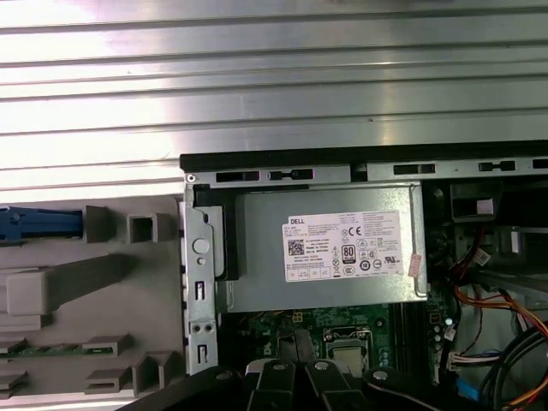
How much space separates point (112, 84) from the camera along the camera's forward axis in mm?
379

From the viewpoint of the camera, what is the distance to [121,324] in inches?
14.31

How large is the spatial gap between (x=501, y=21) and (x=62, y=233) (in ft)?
1.722

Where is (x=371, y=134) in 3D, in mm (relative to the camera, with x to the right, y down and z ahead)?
(110, -85, 384)

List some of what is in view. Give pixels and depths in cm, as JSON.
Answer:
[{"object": "holder", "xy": [27, 294], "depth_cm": 22.7}, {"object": "table", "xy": [274, 85], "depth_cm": 38.4}, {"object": "power supply", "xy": [318, 248], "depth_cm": 21.9}]

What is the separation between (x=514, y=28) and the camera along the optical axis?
39.2 centimetres

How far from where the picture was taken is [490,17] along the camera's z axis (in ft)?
1.285

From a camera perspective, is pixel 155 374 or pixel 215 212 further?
pixel 155 374

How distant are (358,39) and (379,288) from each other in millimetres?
300

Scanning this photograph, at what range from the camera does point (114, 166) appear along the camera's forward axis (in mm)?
376

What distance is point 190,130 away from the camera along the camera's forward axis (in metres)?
0.379

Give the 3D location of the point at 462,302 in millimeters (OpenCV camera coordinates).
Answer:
(188, 93, 336)

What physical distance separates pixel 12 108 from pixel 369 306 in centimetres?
45.1

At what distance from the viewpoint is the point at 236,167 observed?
210mm

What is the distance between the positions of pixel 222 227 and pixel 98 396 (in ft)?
0.974

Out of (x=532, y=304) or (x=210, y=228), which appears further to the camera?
(x=532, y=304)

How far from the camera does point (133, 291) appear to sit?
0.366 metres

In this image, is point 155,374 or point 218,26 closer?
point 155,374
